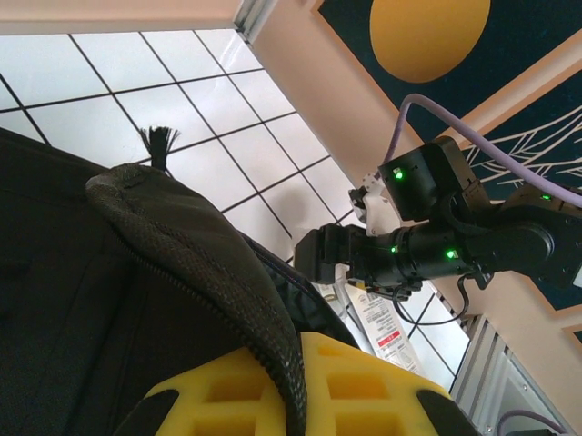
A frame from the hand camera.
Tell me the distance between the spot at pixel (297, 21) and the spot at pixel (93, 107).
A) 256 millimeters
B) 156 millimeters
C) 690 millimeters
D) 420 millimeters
D)

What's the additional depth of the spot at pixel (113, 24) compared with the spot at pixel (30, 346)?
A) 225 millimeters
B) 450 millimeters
A)

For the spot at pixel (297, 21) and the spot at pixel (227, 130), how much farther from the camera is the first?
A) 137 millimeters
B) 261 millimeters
A)

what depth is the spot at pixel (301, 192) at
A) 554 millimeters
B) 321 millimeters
A)

